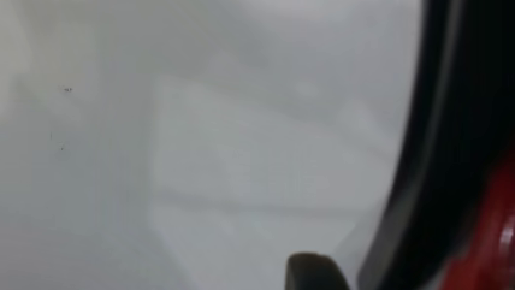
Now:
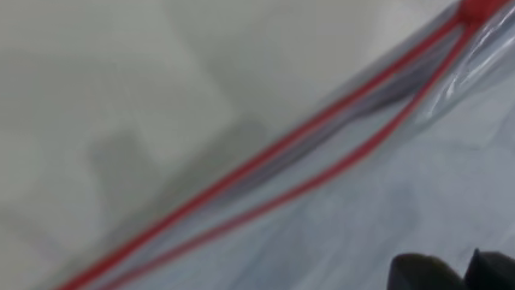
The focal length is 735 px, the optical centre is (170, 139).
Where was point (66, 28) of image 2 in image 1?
out of view
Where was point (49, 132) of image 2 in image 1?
out of view
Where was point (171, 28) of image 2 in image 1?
out of view
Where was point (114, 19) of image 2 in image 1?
out of view
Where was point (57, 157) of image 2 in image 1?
out of view
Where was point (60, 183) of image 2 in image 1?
out of view
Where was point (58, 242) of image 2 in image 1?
out of view
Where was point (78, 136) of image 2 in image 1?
out of view
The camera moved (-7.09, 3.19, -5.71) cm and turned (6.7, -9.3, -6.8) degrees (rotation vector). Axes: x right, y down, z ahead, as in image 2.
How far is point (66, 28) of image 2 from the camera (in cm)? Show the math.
Match in image 1: out of view, so can't triangulate
Depth by eye ~ 33.2 cm
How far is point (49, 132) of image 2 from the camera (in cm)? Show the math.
Match in image 1: out of view, so can't triangulate
Depth by eye ~ 30.5 cm
